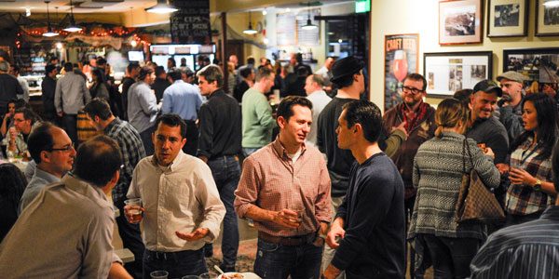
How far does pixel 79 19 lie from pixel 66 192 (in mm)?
19784

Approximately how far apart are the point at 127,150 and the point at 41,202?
98.0 inches

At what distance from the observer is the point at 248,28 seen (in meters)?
20.2

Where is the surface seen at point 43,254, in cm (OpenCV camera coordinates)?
(-89, 43, 229)

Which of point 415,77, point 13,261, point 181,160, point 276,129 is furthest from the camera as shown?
point 276,129

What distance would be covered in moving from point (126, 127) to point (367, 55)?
4230mm

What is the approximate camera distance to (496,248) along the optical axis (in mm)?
1686

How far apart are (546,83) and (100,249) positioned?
454cm

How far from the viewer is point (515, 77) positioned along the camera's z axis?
216 inches

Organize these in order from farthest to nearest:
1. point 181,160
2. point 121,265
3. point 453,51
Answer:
point 453,51 → point 181,160 → point 121,265

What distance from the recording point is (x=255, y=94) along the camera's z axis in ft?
21.1

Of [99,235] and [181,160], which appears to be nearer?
[99,235]

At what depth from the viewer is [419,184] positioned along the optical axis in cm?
417

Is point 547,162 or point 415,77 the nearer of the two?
point 547,162

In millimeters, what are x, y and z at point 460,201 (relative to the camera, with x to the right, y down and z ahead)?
(1176, 402, 3945)

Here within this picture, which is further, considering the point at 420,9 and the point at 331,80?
the point at 420,9

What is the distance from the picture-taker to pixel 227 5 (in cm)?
1326

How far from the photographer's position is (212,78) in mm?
5586

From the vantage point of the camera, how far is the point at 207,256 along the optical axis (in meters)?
5.72

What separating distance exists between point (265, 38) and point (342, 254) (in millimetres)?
17643

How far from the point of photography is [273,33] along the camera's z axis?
64.8 ft

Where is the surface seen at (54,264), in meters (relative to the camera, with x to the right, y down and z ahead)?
(-0.85, 0.48, 2.31)

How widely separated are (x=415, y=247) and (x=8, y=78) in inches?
326
